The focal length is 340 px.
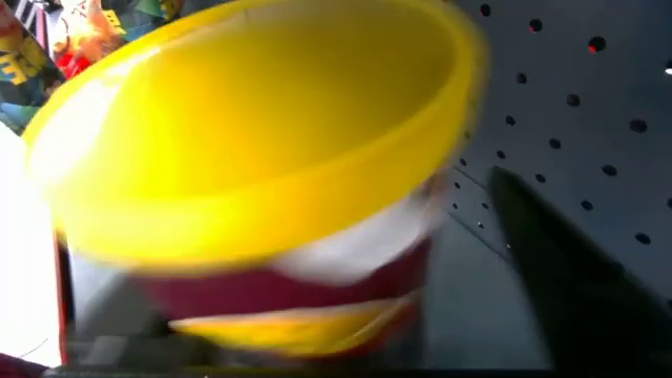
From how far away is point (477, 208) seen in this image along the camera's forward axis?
24.4cm

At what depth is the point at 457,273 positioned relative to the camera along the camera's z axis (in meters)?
0.241

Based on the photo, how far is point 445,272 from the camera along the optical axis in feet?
0.798

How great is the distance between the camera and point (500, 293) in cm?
22.7

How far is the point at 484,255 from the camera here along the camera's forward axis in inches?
9.71

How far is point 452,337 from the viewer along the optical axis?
0.214 meters

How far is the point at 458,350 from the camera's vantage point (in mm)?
209

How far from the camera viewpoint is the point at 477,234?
0.839 feet
